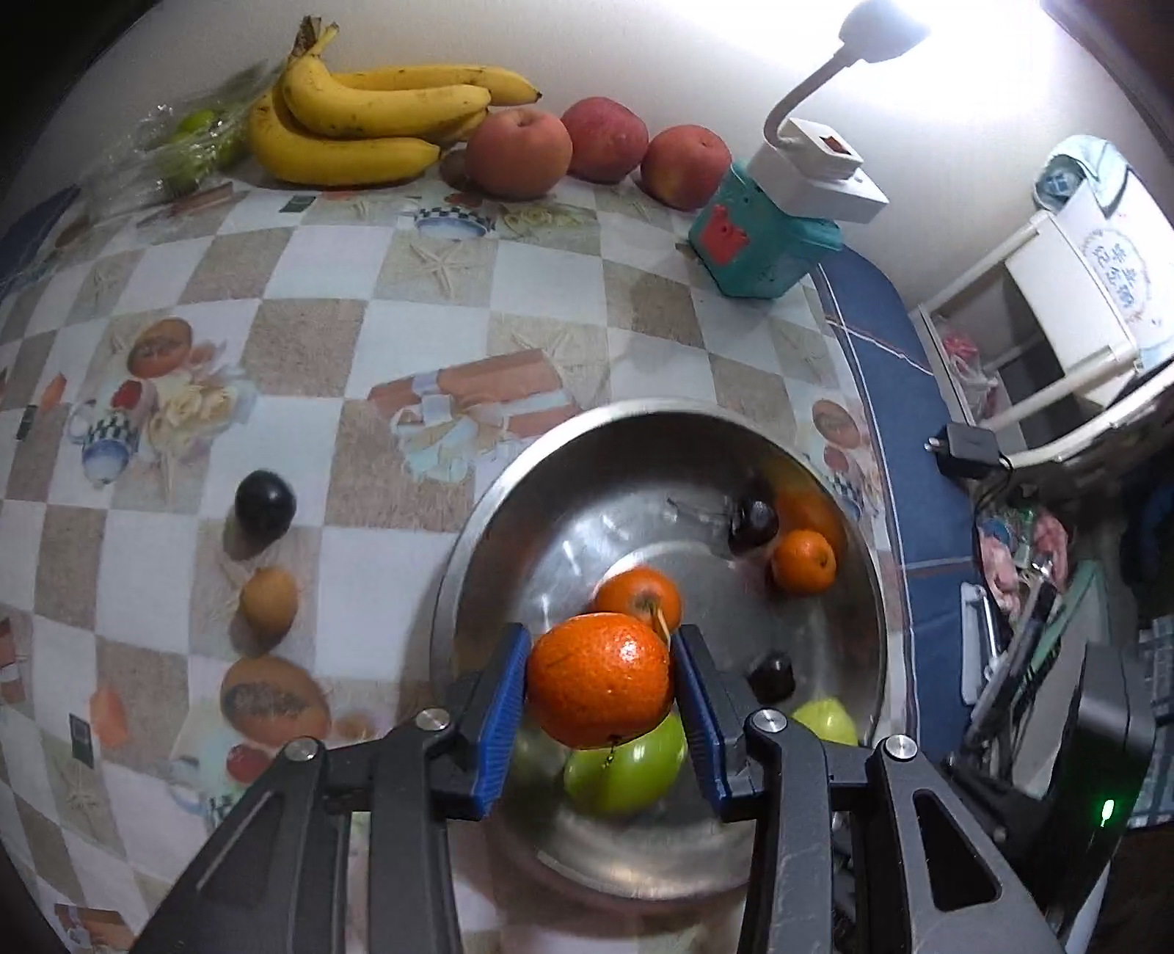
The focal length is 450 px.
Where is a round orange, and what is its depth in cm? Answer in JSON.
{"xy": [637, 591], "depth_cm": 17.5}
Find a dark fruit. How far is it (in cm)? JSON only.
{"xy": [266, 505], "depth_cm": 14.3}
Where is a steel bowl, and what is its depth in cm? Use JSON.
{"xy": [625, 485], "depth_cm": 21.6}
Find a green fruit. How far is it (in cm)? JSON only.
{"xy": [642, 770], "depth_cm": 15.2}
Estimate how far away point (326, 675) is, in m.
0.151
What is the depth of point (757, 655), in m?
0.221
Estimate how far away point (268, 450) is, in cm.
16.5
